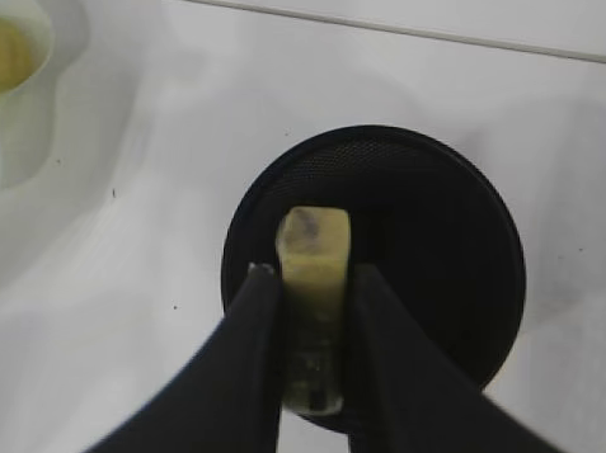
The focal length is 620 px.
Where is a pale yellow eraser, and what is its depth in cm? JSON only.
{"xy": [315, 253], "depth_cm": 10.7}
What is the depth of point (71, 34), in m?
0.331
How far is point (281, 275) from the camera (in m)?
0.110
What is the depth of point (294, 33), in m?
0.314
